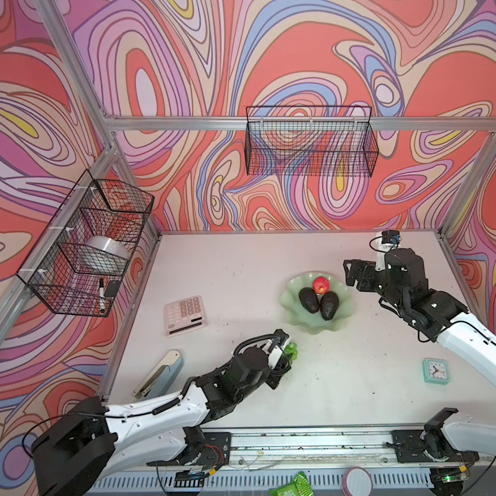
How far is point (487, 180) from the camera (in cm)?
102.8
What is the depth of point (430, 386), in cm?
86.0
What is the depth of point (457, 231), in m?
1.213
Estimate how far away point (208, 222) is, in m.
1.241
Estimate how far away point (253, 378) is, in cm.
64.3
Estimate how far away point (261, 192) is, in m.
1.140
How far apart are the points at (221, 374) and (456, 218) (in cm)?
107.4
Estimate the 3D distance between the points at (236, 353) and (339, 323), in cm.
43.0
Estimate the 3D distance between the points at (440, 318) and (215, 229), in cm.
95.8
